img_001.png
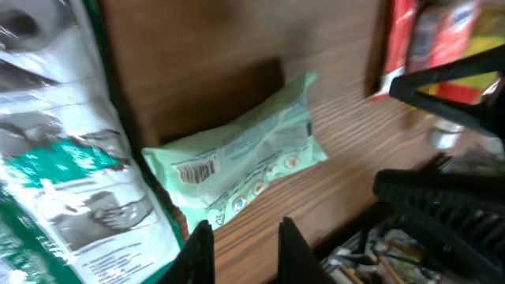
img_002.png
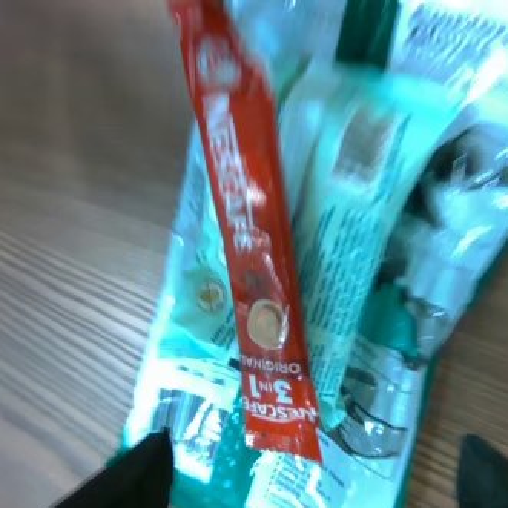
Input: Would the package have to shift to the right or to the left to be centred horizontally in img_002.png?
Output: Left
